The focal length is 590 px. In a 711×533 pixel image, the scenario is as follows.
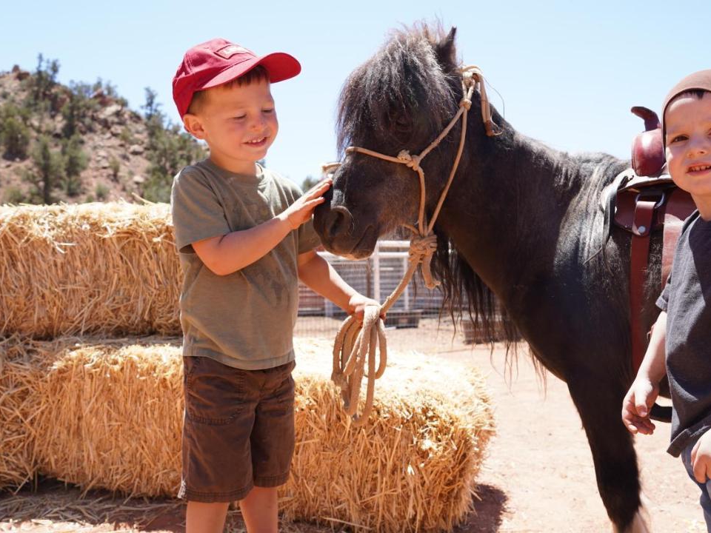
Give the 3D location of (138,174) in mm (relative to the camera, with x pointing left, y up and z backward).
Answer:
(15074, 6454, -42301)

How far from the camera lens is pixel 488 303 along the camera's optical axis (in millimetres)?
2527

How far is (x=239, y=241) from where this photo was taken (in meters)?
1.83

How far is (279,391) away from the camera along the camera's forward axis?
6.70 feet

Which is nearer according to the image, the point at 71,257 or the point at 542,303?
the point at 542,303

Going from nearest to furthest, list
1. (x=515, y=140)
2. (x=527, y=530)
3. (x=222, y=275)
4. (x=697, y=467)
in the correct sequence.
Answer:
(x=697, y=467) < (x=222, y=275) < (x=515, y=140) < (x=527, y=530)

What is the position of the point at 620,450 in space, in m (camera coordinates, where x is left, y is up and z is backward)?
(-0.94, -0.65, -2.01)

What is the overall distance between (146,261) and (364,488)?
2.09m

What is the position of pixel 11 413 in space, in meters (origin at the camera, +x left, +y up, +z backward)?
(2.19, -0.94, -3.93)

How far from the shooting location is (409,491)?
10.2 feet

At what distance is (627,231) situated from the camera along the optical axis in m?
2.04

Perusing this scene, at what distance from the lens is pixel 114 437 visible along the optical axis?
3808mm

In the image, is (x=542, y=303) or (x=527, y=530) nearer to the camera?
(x=542, y=303)

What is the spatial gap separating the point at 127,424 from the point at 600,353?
9.71 ft

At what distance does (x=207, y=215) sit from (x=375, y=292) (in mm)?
9993

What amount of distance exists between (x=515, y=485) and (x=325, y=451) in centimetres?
150

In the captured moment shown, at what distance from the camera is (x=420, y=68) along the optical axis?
2.16m

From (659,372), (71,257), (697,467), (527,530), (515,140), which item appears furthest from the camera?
(71,257)

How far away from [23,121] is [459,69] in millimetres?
45947

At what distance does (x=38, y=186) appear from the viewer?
114ft

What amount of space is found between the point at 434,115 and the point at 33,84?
5249 centimetres

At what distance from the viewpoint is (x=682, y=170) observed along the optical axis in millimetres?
1290

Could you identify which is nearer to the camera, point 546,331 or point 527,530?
point 546,331
